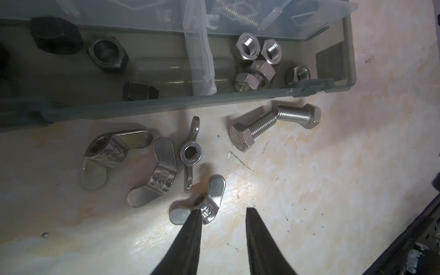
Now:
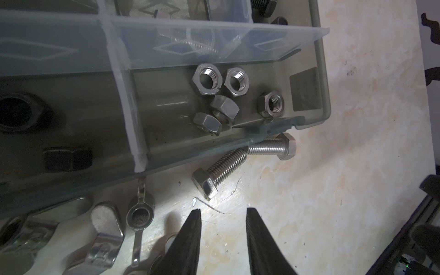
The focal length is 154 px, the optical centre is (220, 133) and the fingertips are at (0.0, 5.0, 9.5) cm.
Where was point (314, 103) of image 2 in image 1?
[339, 75]
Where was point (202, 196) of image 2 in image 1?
[238, 149]
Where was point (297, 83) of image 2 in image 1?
[323, 59]
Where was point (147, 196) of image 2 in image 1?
[196, 139]
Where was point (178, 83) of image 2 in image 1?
[222, 50]
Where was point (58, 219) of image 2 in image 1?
[129, 144]
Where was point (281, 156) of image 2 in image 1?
[306, 124]
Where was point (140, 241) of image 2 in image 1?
[191, 173]
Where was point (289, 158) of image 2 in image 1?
[313, 126]
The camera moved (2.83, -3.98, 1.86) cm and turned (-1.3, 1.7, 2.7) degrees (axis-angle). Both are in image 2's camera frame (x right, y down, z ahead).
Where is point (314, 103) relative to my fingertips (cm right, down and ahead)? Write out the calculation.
Match in image 1: (339, 75)
Lens distortion: small
Corrected for the turn = (339, 75) rotated by (1.3, -1.7, -2.7) degrees = (330, 67)
Disparity in y = 67 - 103 = -36 px
Pixels from centre = 67 - 133 = -66 px
Depth = (focal length * move down - pixels from centre * move ahead) / disparity = (154 * (-3.98) - (-66) * 1.86) / (-36) = (-612.92 - (-122.76)) / (-36) = -490.16 / (-36) = 13.6 cm
Right of the camera ≈ 8.3 cm
Down from the camera ≈ -2.4 cm
Offset = (right, down, depth) - fingertips = (8.3, -2.4, 13.6) - (0.0, 5.0, 9.5) = (8.3, -7.4, 4.1) cm
Would closing now pinch that exact spot? no
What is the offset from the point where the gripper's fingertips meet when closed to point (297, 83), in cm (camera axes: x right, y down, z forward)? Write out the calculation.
Match in image 1: (323, 59)
Lens distortion: small, but non-square pixels can throw off triangulation
Estimated depth ≈ 15.2 cm
Right of the camera ≈ 7.6 cm
Down from the camera ≈ -4.6 cm
Offset = (right, down, depth) - fingertips = (7.6, -4.6, 15.2) - (0.0, 5.0, 9.5) = (7.6, -9.6, 5.7) cm
Would closing now pinch that exact spot? no
